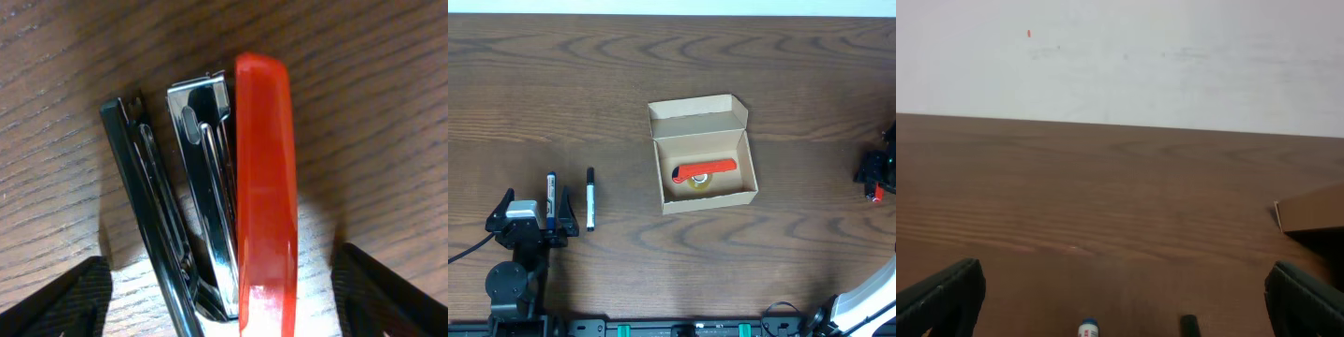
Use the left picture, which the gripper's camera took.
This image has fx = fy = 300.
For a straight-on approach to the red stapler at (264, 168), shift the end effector 1.1 cm right and 4.4 cm up.
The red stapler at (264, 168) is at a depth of 6.4 cm.
